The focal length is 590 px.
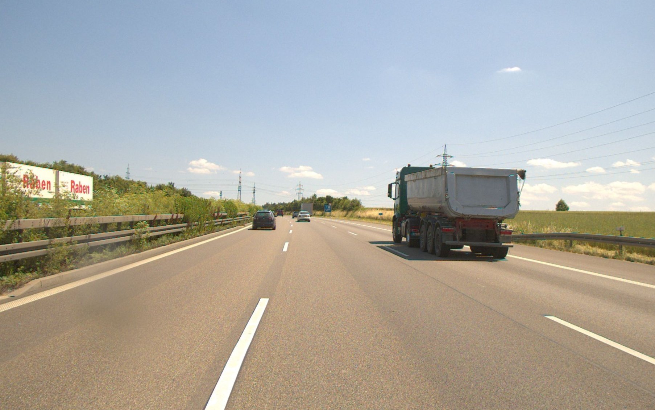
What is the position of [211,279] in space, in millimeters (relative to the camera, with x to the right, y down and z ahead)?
(-2517, 1544, 12638)

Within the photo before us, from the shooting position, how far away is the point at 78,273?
12683mm

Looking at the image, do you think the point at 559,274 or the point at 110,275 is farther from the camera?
the point at 559,274

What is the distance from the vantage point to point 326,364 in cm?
583

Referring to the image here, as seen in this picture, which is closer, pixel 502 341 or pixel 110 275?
pixel 502 341

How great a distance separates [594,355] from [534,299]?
417cm

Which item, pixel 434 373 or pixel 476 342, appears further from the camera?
pixel 476 342

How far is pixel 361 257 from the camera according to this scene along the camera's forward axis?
19.1 m

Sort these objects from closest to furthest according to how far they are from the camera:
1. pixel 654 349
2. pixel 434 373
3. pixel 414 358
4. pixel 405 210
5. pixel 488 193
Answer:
pixel 434 373, pixel 414 358, pixel 654 349, pixel 488 193, pixel 405 210

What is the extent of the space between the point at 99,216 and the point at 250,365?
12.5 m

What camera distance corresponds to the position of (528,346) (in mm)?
6712

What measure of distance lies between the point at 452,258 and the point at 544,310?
1009 centimetres

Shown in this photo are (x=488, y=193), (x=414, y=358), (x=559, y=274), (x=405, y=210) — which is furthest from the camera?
(x=405, y=210)

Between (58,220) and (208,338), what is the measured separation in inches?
299

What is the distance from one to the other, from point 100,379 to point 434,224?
1777 cm

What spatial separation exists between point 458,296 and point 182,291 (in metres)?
5.05

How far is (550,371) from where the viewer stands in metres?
5.67

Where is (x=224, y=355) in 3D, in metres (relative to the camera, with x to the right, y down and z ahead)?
(-1.08, 1.49, 6.10)

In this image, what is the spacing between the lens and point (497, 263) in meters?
17.7

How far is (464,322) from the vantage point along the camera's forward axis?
8.19m

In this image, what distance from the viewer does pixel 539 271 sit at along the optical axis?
50.9ft

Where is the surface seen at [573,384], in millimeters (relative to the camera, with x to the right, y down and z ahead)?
(2162, 1503, 5144)

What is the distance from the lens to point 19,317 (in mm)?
8167
